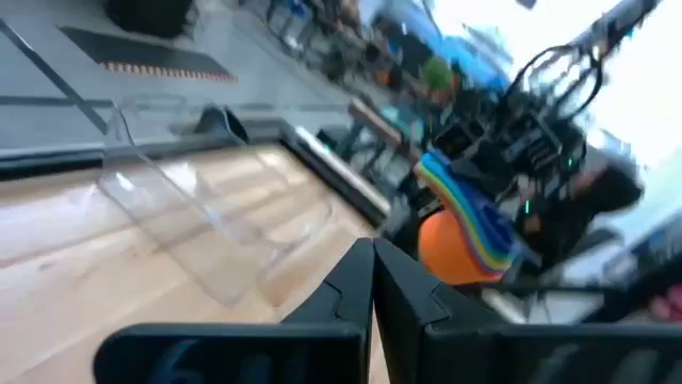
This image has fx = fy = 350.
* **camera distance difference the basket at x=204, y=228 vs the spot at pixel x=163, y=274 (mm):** 86
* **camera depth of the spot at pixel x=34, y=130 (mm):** 1557
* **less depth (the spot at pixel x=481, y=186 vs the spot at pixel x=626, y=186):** spot at pixel x=481, y=186
